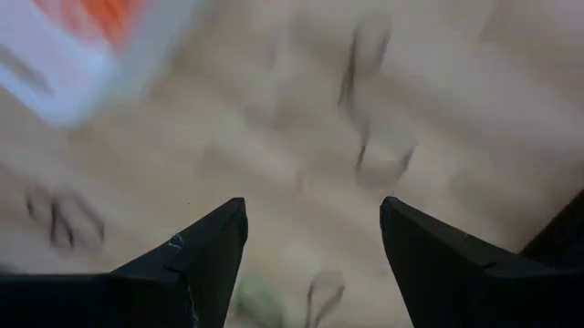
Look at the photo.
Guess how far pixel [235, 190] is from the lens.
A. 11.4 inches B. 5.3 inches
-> A
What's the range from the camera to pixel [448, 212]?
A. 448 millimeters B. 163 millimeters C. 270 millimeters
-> C
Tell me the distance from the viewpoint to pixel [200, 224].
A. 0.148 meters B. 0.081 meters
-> B
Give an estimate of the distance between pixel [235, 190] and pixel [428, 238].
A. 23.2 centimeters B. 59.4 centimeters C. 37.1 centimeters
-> A
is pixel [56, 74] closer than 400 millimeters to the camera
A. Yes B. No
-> A
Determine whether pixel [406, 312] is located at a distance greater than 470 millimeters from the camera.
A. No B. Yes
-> A
